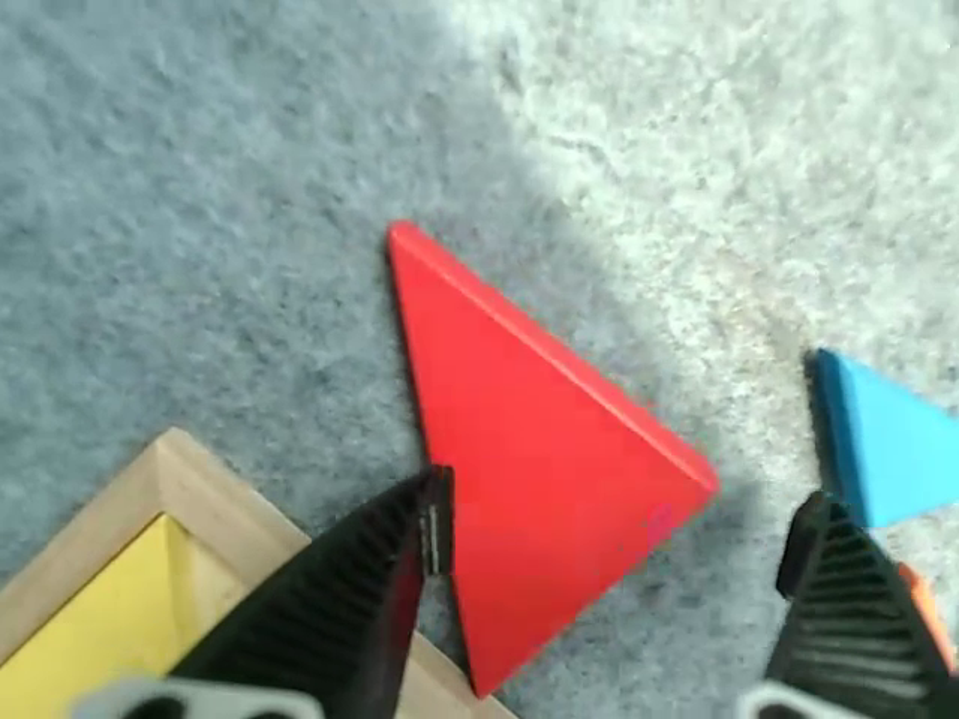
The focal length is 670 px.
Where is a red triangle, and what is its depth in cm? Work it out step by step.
Location: (574, 483)
Opposite edges: (432, 460), (654, 418)
Apparent size = √((654 - 432)² + (460 - 418)²) = 226 px
Physical size ≈ 4.0 cm
Depth = focal length × physical size / apparent size = 670 × 4.0 / 226 = 11.9 cm
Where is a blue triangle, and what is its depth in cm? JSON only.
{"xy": [893, 441], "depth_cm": 12.0}
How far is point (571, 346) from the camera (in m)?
0.122
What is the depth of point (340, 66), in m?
0.108
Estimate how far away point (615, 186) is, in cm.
11.5
